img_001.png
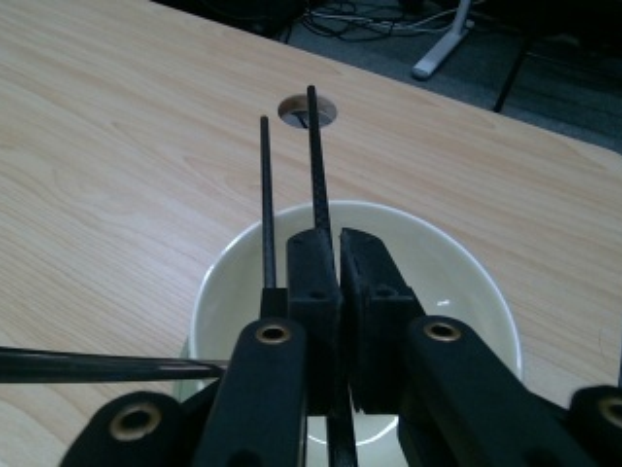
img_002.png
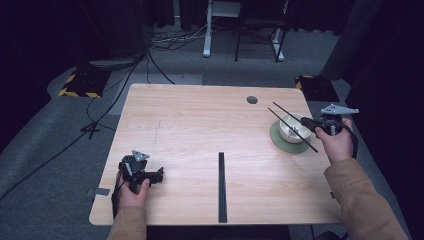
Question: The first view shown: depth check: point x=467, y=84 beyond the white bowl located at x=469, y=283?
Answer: yes

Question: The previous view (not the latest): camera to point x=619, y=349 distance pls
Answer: Roughly 234 mm.

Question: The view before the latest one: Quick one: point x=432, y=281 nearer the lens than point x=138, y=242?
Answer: yes

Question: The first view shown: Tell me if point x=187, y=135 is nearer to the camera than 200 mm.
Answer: no

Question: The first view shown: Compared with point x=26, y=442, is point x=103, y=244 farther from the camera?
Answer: yes

